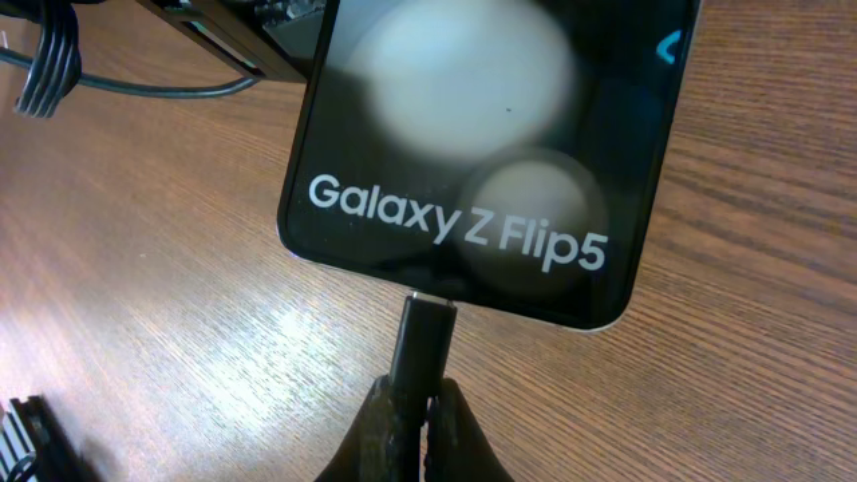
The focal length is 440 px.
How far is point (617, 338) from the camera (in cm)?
15.5
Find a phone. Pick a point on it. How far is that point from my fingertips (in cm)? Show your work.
Where the fingertips would meet: at (423, 399), depth ≈ 9.5 cm
Phone: at (486, 114), depth ≈ 8.3 cm
Forward = object depth - fingertip depth = 8.3 - 9.5 = -1.2 cm
Right of the fingertips ≈ 1.2 cm
Down from the fingertips ≈ -5.9 cm
Total distance = sqrt(forward^2 + right^2 + down^2) = sqrt((-1.2)^2 + 1.2^2 + (-5.9)^2) = 6.1 cm
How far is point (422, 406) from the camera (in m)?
0.09
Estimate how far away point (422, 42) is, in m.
0.09
